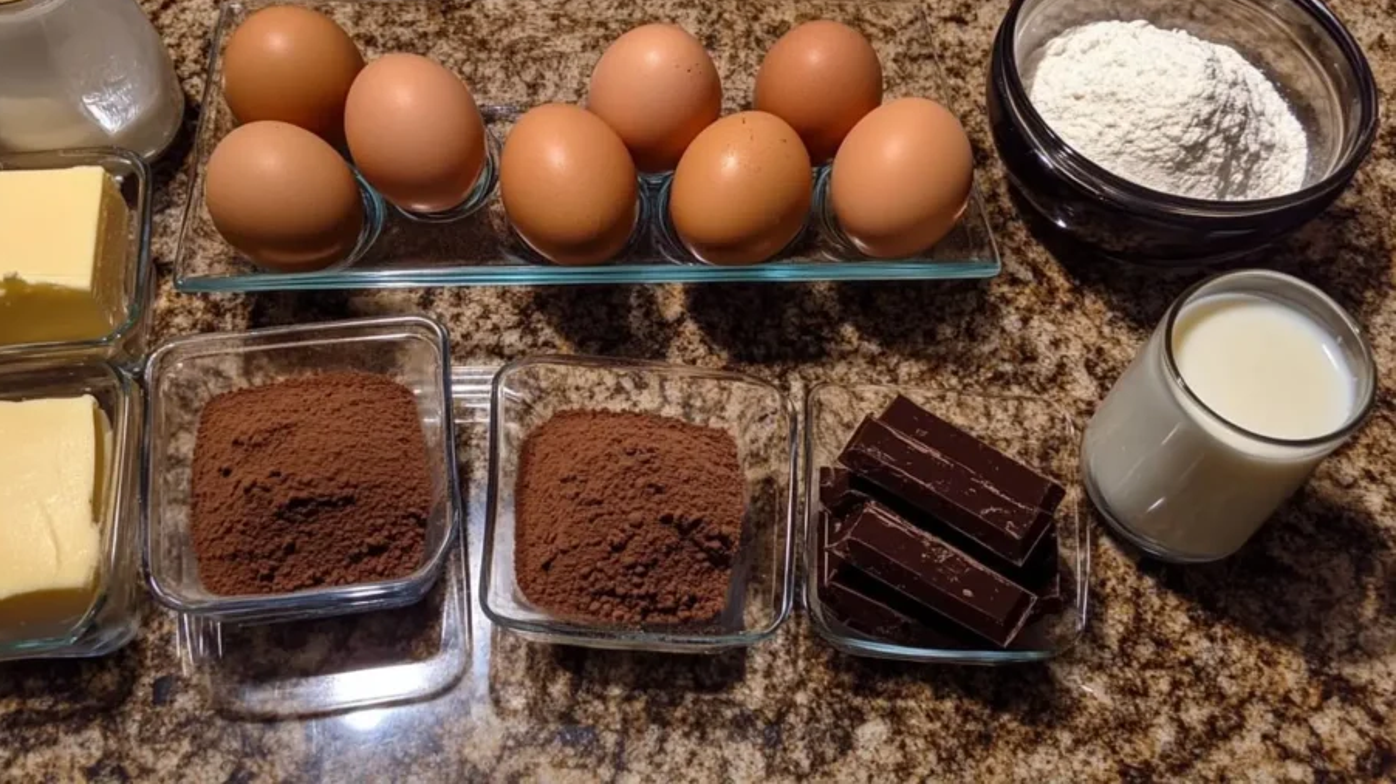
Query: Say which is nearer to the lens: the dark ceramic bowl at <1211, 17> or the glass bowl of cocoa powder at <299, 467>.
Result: the glass bowl of cocoa powder
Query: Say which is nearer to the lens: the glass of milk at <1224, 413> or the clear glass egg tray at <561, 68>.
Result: the glass of milk
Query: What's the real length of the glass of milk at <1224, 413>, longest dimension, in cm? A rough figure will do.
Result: 9 cm
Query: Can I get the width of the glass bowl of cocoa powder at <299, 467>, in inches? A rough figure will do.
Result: 4 in
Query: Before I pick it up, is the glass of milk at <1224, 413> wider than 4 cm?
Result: yes
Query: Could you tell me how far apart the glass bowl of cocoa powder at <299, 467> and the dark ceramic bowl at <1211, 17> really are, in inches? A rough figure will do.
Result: 14 in
